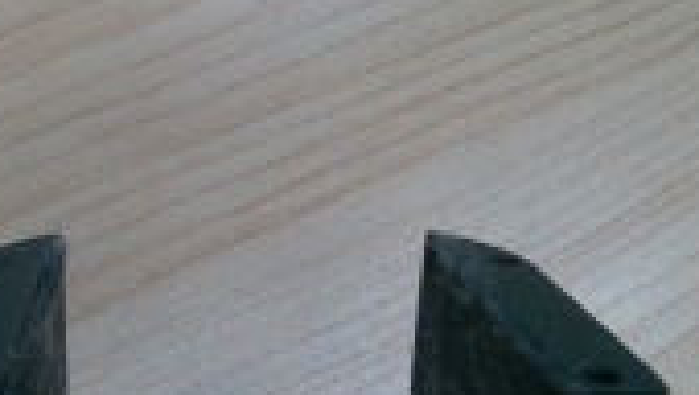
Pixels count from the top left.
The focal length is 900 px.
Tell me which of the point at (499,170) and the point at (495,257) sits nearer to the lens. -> The point at (495,257).
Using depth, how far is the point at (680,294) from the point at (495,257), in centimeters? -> About 7.1 centimetres, straight-line.
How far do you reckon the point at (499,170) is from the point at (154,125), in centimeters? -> My estimate is 6.2 centimetres.
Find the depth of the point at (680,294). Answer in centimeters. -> Approximately 15.9 centimetres.
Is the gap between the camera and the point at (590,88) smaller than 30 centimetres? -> yes
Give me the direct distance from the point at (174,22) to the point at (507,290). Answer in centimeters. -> Looks like 10.7 centimetres.
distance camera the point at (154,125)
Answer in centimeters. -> The depth is 16.2 centimetres.
